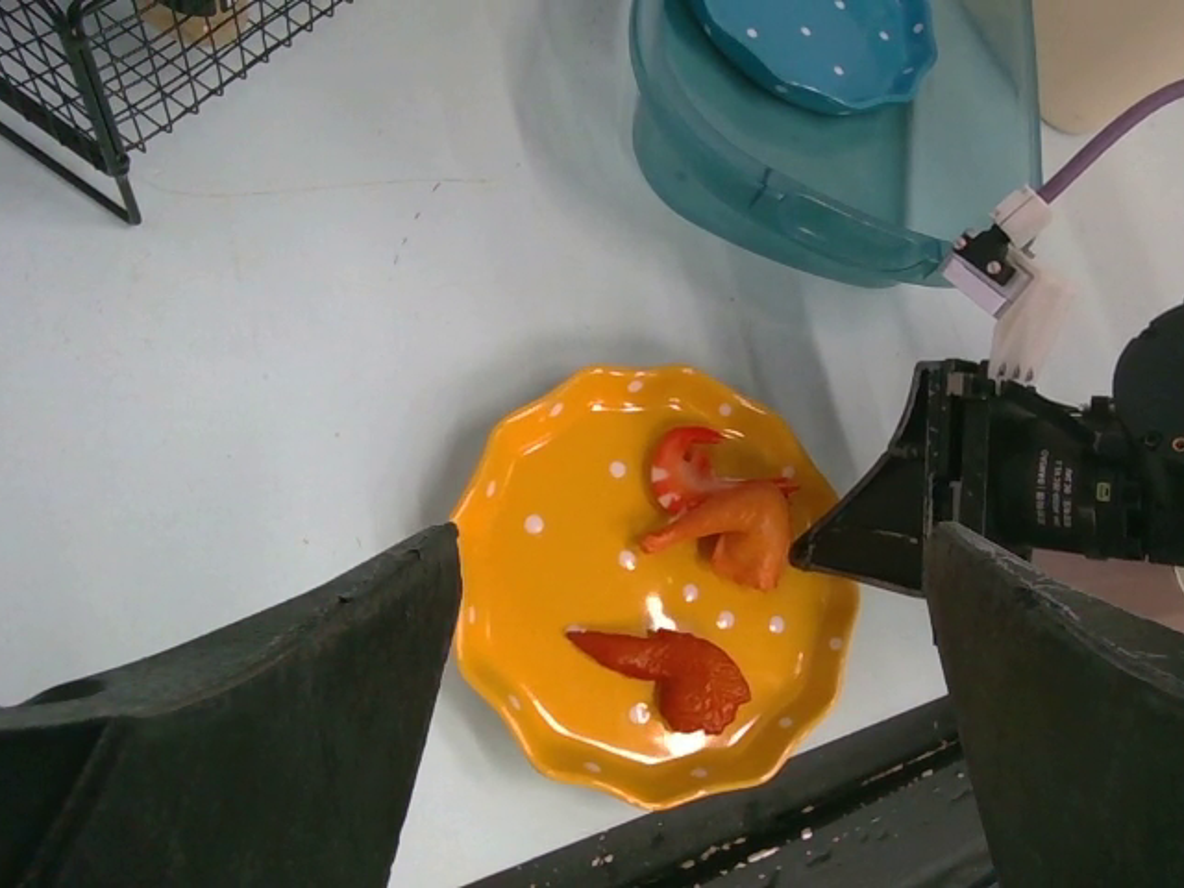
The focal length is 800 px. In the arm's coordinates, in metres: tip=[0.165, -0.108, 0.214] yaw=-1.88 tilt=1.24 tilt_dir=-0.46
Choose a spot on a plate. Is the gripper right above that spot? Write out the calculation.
Plate: pixel (554, 513)
Spot straight below the gripper: (495, 643)
Gap right in the picture ≈ 0.023 m
Gap up in the picture ≈ 0.058 m
Picture right, in the arm's axes = (cos(yaw), sin(yaw)) = (cos(-1.88), sin(-1.88)) = (-0.304, -0.953)
Picture up, in the arm's axes = (-sin(yaw), cos(yaw)) = (0.953, -0.304)
Move = gap right · picture right + gap up · picture up = 0.023 · (-0.304, -0.953) + 0.058 · (0.953, -0.304) = (0.048, -0.040) m
New position = tip + move = (0.165, -0.108) + (0.048, -0.040) = (0.213, -0.148) m
Length of the move = √(0.048² + (-0.040)²) = 0.062 m
Lined up (within 0.02 m)? 0.062 ≥ 0.02, so no
